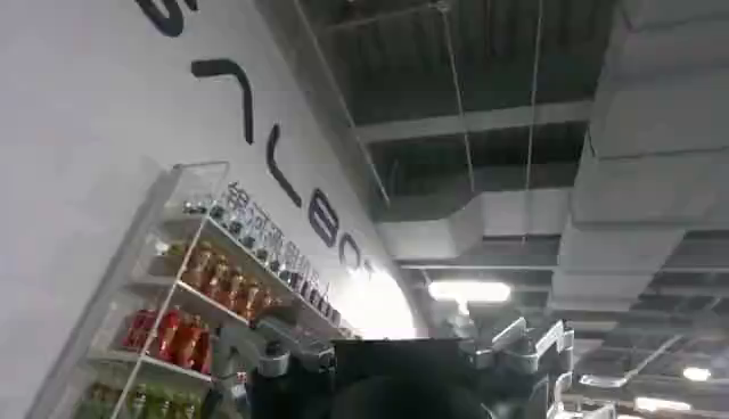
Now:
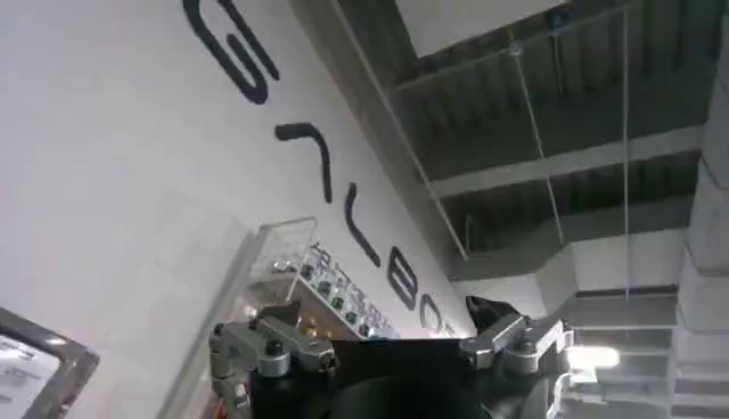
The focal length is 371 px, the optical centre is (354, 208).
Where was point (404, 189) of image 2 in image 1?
[330, 133]
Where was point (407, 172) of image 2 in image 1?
[333, 116]
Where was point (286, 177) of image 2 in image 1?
[200, 105]
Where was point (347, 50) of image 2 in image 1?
out of view
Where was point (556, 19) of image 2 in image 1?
out of view
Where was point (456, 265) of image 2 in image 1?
[378, 208]
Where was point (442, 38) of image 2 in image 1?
out of view
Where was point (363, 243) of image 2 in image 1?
[284, 184]
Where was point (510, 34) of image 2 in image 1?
out of view
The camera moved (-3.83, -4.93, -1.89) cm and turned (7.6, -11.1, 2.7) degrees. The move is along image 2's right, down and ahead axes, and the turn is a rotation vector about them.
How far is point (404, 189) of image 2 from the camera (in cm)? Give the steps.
Match in image 1: (330, 133)
Lens distortion: small
Without the rotation = (330, 133) rotated by (-7.6, 11.1, -2.7) degrees = (400, 183)
Shift in y = 183 - 189 = -6 px, too small to triangulate
Depth by eye ~ 284.5 cm
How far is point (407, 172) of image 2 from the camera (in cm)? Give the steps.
Match in image 1: (333, 116)
Lens distortion: small
Without the rotation = (333, 116) rotated by (-7.6, 11.1, -2.7) degrees = (402, 166)
Shift in y = 166 - 172 = -6 px, too small to triangulate
Depth by eye ~ 291.4 cm
